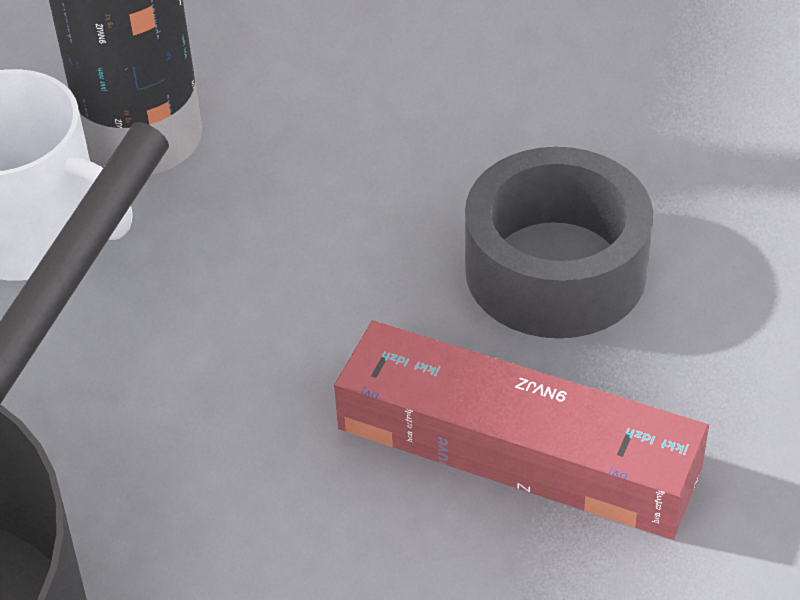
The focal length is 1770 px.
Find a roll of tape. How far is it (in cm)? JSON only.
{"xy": [557, 199], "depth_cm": 103.2}
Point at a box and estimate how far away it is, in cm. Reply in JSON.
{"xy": [522, 428], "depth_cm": 89.6}
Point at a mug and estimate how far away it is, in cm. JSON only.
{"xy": [45, 180], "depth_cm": 98.2}
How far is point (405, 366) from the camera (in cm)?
92.6
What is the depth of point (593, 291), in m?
0.96
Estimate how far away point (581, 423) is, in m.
0.90
